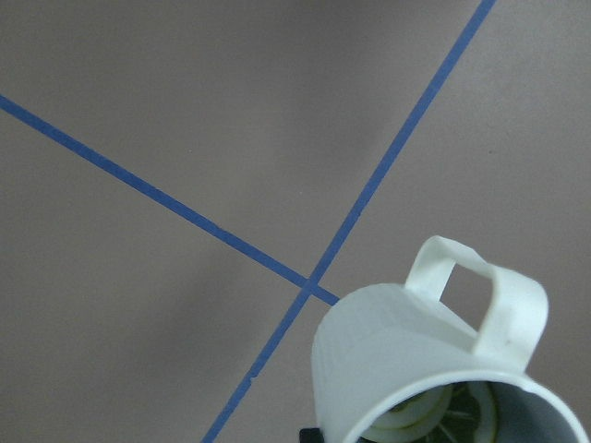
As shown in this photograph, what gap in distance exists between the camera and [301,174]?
0.37m

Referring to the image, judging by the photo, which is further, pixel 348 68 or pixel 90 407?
pixel 90 407

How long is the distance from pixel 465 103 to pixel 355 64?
10.2cm

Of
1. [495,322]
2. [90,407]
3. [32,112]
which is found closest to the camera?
[495,322]

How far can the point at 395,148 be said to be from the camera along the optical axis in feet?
1.23

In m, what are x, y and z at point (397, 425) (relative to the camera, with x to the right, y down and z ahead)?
(0.043, 0.086, 0.182)

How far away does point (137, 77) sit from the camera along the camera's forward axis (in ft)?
1.17

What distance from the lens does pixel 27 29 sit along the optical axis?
0.35m

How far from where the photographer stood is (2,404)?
391 mm

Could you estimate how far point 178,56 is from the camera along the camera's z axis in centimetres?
35.5

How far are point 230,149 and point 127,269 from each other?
0.459ft

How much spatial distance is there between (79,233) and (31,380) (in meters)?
0.15

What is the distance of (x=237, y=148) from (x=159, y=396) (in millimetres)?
239

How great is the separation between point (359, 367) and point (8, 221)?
0.35 metres

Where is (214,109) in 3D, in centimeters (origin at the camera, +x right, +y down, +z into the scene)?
(-6.9, -9.7, 36.2)

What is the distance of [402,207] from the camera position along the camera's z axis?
383mm

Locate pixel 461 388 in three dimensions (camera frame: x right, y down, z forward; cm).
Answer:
(6.8, 6.8, 17.7)

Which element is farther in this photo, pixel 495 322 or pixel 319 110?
pixel 319 110

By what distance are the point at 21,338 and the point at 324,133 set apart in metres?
0.33

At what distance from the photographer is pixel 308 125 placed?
36.8cm

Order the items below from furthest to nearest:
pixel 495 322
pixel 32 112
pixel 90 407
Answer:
1. pixel 90 407
2. pixel 32 112
3. pixel 495 322

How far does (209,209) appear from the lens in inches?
14.75

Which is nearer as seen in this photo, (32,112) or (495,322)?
(495,322)
